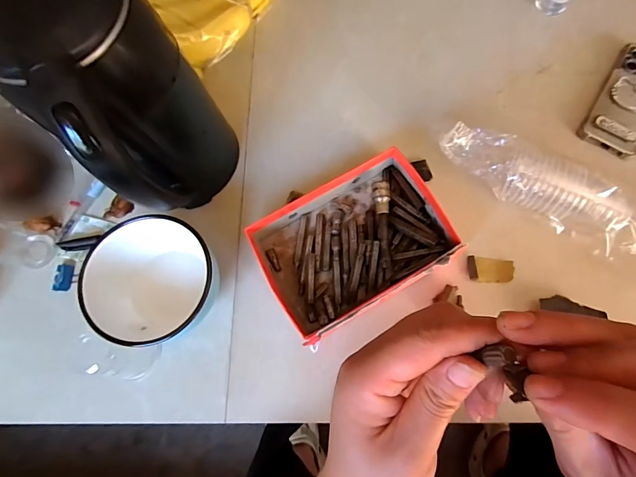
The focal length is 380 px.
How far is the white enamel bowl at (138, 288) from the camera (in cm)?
44.0
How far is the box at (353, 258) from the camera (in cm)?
45.7
